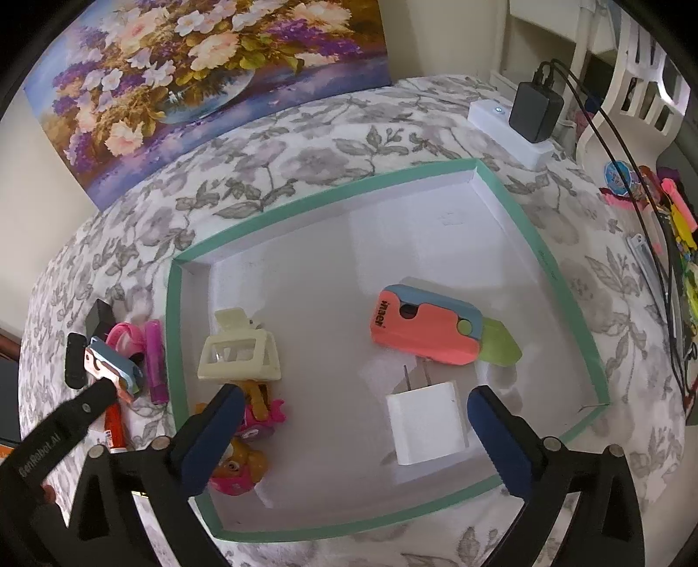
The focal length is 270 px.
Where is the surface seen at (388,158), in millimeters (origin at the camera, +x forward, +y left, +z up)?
(245, -36, 153)

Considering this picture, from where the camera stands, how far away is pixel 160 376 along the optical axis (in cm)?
18.5

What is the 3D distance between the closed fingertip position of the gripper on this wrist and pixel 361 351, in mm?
50

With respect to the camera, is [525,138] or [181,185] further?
[181,185]

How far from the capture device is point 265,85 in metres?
0.28

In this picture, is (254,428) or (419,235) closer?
(254,428)

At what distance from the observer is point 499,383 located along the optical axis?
0.16 metres

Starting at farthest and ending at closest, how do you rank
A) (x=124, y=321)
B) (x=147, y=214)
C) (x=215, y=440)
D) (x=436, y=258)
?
(x=147, y=214)
(x=124, y=321)
(x=436, y=258)
(x=215, y=440)

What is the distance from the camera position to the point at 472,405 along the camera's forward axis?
9.9 cm

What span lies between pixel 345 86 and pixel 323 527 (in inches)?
20.10

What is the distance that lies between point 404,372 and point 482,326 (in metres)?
0.06

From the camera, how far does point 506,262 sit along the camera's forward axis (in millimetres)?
188

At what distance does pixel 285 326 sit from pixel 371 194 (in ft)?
0.42

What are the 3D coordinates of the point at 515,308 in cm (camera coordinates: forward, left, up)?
(17.4, -12.0, -0.1)

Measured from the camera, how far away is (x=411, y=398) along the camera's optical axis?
13.9 cm

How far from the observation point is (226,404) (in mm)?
89

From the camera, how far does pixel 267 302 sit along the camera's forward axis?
20.0cm

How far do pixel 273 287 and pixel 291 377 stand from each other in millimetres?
72

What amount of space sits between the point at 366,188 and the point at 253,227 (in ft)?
0.32

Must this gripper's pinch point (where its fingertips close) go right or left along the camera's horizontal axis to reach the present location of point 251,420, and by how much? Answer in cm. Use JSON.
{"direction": "left", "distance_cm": 6.4}

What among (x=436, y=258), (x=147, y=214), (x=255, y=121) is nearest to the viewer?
(x=436, y=258)

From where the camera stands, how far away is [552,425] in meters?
0.14

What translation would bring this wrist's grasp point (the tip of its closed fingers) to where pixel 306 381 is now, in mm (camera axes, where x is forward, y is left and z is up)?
(46, 34, -14)

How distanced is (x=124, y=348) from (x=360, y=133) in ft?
1.19

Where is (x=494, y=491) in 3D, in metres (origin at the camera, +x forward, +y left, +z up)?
(0.133, -0.096, -0.126)

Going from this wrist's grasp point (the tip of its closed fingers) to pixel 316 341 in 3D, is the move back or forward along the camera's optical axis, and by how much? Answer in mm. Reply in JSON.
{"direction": "forward", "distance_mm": 56}

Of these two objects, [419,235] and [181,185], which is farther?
[181,185]
